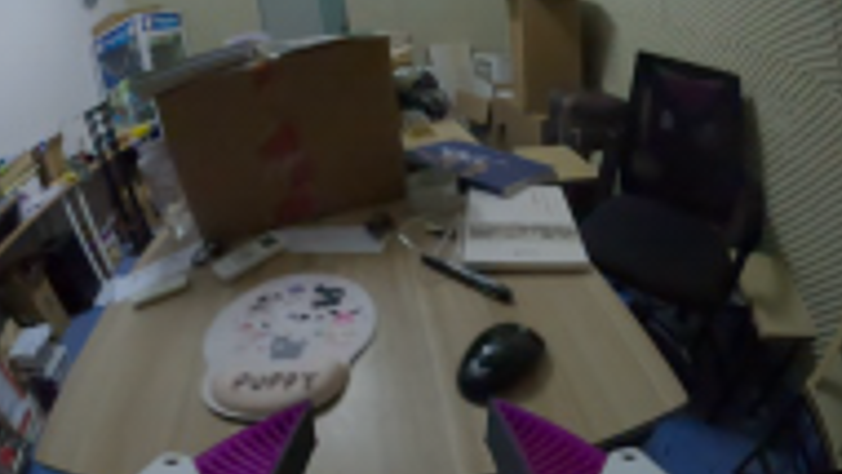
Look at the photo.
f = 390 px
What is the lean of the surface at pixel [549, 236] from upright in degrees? 89 degrees
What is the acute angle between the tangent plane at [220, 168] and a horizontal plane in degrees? 88 degrees
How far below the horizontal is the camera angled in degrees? 31 degrees
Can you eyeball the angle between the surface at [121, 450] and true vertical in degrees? 90 degrees
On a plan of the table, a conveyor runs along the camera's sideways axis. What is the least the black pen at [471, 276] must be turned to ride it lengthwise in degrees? 45 degrees
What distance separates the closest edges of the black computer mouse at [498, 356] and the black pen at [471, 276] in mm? 85 millimeters
